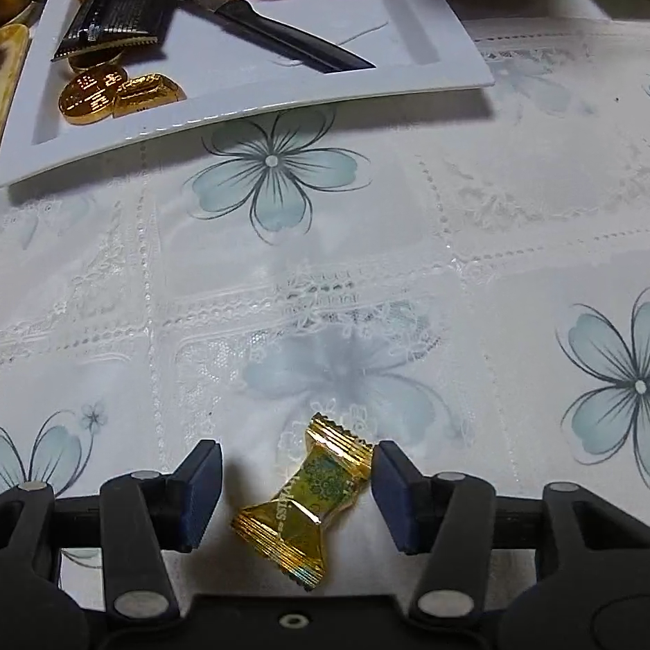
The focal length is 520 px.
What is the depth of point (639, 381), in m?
0.17
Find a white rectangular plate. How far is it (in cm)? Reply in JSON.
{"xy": [396, 22], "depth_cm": 24.5}
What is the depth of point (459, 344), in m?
0.19
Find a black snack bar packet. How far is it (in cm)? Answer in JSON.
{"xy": [127, 6], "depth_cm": 25.0}
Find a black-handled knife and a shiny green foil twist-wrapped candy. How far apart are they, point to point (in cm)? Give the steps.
Black-handled knife: pixel (296, 44), depth ≈ 23.6 cm
Shiny green foil twist-wrapped candy: pixel (285, 529), depth ≈ 16.2 cm
Offset across the image ≈ 21.2 cm
Depth offset = 23.6 − 16.2 = 7.4 cm
Straight-line distance = √(offset across the image² + depth offset²) = √(21.2² + 7.4²) = 22.5 cm
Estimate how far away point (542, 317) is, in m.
0.19
